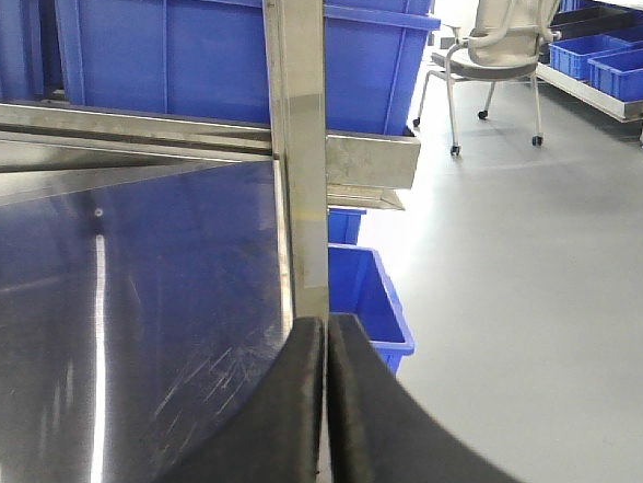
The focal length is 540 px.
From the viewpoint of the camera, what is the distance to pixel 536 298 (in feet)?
5.68

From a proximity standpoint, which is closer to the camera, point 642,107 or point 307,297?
point 307,297

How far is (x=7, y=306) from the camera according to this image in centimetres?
38.9

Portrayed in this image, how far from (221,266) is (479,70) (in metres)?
2.61

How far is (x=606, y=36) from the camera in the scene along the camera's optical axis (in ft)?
10.55

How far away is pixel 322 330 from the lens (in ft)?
0.36

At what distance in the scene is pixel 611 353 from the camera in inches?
59.49

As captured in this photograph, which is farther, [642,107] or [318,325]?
[642,107]

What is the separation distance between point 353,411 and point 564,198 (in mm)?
2486

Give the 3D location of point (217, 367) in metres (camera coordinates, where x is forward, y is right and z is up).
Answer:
(0.332, -0.063, -0.076)

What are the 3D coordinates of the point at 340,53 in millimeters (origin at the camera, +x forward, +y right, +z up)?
(685, 25, 240)

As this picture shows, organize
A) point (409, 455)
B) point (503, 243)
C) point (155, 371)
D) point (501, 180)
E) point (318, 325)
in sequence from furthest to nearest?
point (501, 180) → point (503, 243) → point (155, 371) → point (318, 325) → point (409, 455)

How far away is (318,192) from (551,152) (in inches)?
96.58

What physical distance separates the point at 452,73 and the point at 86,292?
9.244 feet

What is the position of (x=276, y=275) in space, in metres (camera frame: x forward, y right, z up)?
(0.420, -0.035, -0.026)

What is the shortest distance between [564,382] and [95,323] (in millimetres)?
1342

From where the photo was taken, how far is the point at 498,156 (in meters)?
2.75

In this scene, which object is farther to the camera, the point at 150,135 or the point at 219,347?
the point at 150,135

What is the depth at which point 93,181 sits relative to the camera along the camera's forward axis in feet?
1.94

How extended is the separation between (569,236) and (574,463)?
1054 mm

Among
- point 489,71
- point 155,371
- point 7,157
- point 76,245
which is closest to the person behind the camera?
point 155,371

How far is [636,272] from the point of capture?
1.85 metres

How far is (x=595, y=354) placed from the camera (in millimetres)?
1509
